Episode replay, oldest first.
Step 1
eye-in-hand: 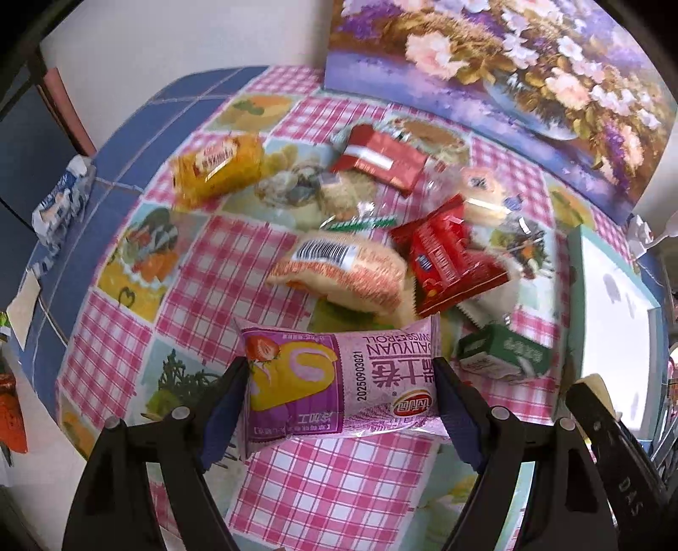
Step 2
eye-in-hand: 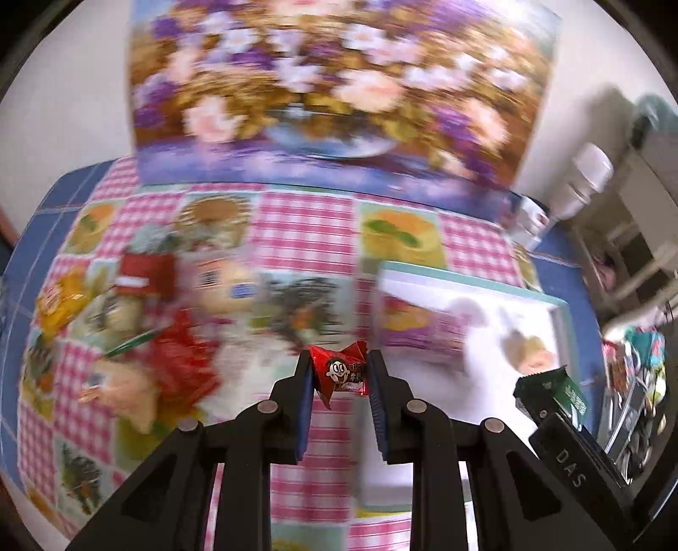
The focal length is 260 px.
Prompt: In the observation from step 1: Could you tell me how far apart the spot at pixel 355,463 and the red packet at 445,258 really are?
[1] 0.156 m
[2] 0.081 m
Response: [1] 0.156 m

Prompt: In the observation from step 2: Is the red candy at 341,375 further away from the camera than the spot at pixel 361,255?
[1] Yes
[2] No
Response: [2] No

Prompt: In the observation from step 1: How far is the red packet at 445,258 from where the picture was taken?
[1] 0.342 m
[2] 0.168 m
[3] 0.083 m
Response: [2] 0.168 m

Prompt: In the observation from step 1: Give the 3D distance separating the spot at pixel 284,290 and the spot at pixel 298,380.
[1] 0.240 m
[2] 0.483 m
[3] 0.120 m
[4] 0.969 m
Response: [3] 0.120 m

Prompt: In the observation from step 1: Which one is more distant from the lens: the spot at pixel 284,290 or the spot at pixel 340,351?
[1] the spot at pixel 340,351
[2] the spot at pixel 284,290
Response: [2] the spot at pixel 284,290

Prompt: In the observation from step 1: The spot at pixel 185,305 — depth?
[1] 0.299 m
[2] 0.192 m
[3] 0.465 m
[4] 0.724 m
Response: [2] 0.192 m

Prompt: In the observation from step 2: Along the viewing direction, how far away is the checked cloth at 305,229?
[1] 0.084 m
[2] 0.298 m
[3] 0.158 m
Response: [2] 0.298 m

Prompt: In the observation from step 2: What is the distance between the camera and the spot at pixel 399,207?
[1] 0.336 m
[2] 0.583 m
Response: [1] 0.336 m

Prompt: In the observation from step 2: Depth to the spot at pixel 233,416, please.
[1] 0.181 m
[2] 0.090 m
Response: [1] 0.181 m

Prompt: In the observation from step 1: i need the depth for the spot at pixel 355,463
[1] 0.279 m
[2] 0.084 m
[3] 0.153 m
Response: [3] 0.153 m

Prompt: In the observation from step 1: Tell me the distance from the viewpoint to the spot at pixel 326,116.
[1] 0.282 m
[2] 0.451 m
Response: [1] 0.282 m

